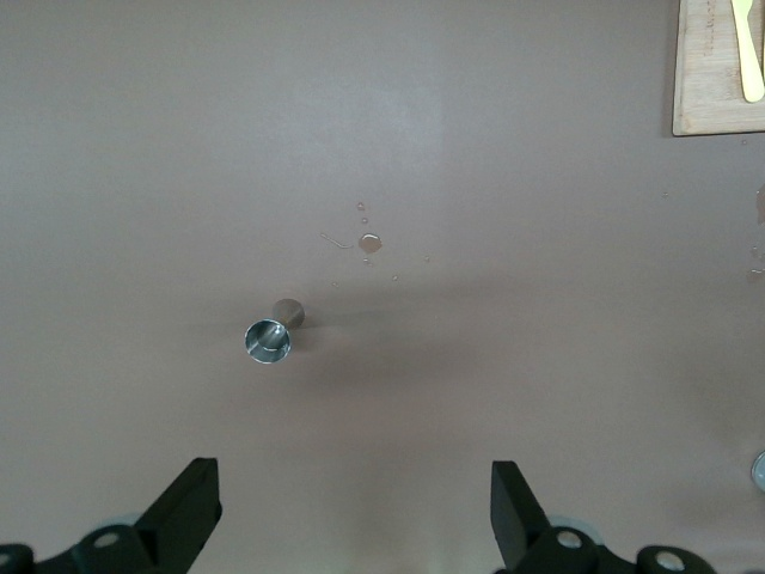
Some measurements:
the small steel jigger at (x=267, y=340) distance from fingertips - 35.8 cm
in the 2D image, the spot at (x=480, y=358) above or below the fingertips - above
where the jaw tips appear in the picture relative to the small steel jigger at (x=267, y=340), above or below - below
